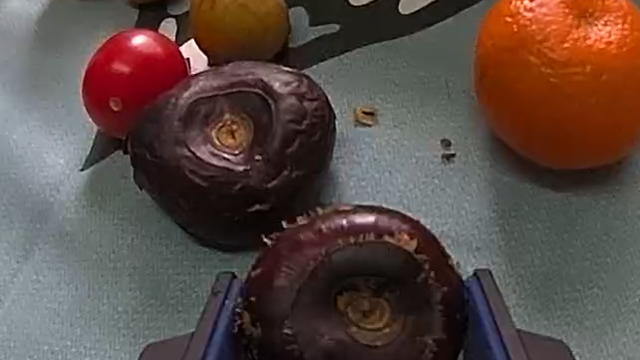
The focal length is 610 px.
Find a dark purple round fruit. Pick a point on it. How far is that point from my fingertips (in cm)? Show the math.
Where the fingertips would meet: pixel (365, 302), depth ≈ 12.9 cm
Dark purple round fruit: pixel (353, 312), depth ≈ 10.6 cm
Forward = object depth − fingertip depth = 10.6 − 12.9 = -2.3 cm
Right of the fingertips ≈ -0.2 cm
Down from the fingertips ≈ -0.5 cm
Total distance = √(forward² + right² + down²) = √((-2.3)² + (-0.2)² + (-0.5)²) = 2.4 cm
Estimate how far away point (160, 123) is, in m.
0.133
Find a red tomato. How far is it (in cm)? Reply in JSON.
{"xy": [137, 65], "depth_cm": 14.5}
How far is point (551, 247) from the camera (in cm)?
13.2
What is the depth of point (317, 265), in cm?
10.8
